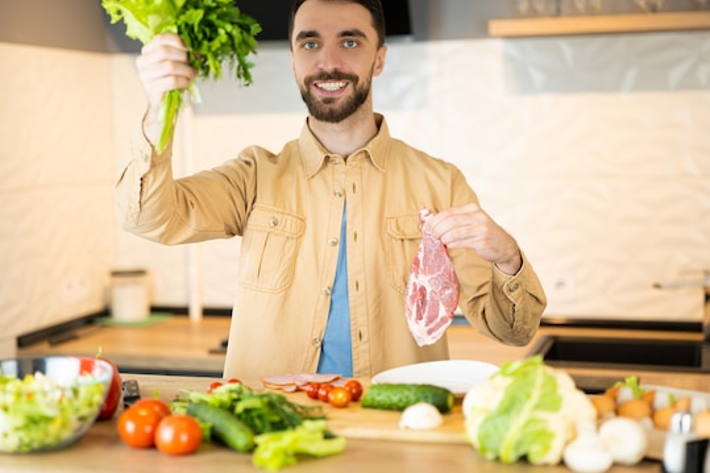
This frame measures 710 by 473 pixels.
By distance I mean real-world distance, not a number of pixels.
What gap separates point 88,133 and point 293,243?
5.79 feet

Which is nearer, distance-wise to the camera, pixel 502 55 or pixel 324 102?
pixel 324 102

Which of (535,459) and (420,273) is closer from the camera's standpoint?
(535,459)

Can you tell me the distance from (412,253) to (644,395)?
886 millimetres

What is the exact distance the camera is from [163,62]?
199 cm

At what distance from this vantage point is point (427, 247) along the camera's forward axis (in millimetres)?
2230

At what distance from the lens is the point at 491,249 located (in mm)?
2175

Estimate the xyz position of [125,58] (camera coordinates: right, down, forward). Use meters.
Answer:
(-0.94, -0.73, 4.25)

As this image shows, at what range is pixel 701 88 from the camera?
12.2 ft

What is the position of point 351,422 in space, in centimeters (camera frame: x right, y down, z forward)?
(-1, 35, 194)

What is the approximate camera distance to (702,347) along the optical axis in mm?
3578

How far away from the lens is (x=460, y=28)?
390 cm

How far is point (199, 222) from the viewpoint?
2.55 meters

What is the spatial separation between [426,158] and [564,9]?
127 cm

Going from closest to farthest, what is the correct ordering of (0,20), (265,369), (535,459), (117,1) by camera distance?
(535,459) → (117,1) → (265,369) → (0,20)

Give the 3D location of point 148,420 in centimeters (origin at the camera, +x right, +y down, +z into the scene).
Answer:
(-36, 32, 181)

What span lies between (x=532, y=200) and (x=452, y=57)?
619 millimetres

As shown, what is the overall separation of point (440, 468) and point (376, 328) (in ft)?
3.06

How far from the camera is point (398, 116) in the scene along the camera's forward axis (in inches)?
157

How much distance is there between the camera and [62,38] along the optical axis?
12.9 feet

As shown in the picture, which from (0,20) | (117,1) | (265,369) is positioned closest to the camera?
(117,1)

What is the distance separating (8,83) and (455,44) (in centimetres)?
163

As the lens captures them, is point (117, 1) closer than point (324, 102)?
Yes
